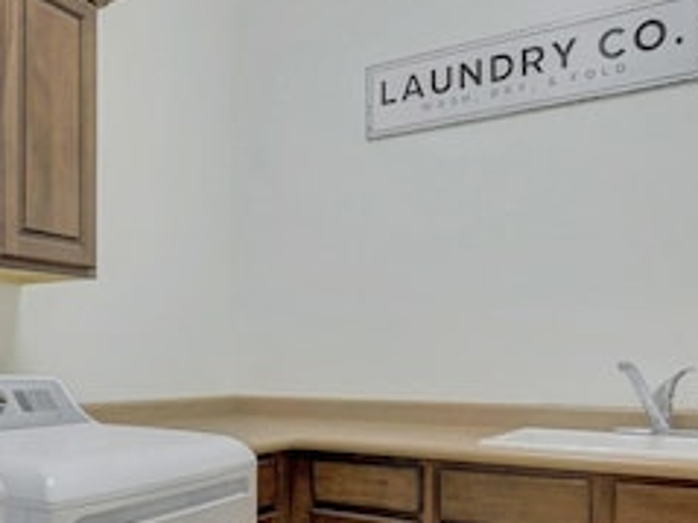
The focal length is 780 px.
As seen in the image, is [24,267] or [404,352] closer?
[24,267]

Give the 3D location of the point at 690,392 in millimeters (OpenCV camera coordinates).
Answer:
(957, 404, 2448)

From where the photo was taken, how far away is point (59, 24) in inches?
78.6

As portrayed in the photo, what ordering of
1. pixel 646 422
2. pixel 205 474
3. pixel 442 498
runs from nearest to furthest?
pixel 205 474, pixel 442 498, pixel 646 422

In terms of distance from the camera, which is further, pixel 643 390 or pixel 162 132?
pixel 162 132

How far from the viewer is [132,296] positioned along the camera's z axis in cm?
258

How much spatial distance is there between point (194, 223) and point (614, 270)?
145 centimetres

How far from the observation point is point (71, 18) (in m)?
2.04

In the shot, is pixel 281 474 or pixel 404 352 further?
pixel 404 352

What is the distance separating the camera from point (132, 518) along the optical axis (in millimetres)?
1356

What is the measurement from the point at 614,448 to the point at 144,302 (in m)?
1.52

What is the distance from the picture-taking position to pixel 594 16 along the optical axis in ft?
8.95

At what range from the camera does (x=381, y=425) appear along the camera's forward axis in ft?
9.02

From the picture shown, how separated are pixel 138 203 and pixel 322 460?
1.11 m

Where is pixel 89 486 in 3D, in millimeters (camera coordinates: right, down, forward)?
(-453, 391, 1254)

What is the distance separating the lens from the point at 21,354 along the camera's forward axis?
2104 mm

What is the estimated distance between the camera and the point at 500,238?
2.76 metres

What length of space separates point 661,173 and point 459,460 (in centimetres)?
111

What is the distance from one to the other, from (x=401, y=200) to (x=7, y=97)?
151cm

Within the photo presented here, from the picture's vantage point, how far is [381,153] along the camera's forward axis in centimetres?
299

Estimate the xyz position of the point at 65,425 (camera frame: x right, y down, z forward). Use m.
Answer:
(-0.73, 0.42, 1.87)

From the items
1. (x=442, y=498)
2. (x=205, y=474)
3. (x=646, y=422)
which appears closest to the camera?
(x=205, y=474)

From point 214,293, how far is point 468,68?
120 centimetres
